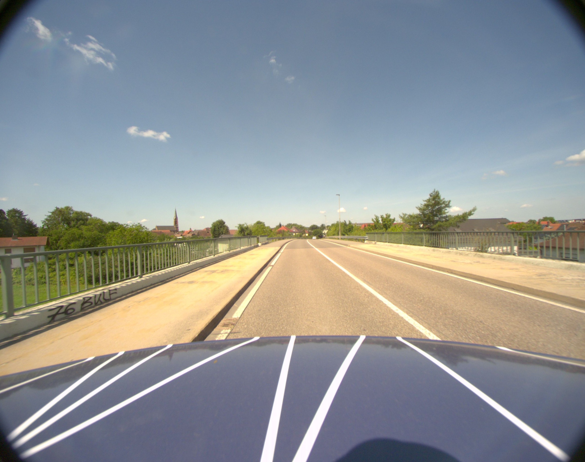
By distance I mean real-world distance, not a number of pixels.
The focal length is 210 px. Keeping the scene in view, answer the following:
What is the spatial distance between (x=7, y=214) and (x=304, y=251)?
376 ft

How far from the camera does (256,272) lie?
795 cm

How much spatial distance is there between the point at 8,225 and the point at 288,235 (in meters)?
96.0

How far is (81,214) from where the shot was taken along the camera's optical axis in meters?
79.8

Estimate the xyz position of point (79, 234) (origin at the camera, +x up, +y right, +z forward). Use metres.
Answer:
(-0.53, -74.59, 71.51)

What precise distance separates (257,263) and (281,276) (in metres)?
2.83

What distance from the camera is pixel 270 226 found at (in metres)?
44.1

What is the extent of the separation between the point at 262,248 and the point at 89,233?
86310mm

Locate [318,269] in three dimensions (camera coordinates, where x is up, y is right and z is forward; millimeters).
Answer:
(-1560, 1074, 8946)

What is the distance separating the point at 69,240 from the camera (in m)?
73.5

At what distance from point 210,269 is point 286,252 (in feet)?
29.2

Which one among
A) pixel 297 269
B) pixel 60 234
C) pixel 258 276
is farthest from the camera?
pixel 60 234

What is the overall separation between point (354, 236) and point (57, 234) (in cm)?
10261

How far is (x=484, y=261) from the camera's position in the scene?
8.24 metres

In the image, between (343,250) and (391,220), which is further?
(391,220)

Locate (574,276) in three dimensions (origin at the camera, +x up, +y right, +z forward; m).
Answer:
(-1.16, 7.60, 5.55)

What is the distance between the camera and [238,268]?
29.8 ft

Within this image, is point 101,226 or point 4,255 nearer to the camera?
point 4,255

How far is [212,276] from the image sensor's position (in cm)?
737

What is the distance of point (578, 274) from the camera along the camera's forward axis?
5524 mm

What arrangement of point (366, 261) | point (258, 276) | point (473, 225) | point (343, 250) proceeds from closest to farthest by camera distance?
point (258, 276) → point (366, 261) → point (343, 250) → point (473, 225)

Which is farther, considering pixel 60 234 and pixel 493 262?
pixel 60 234

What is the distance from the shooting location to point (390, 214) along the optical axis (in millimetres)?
33874
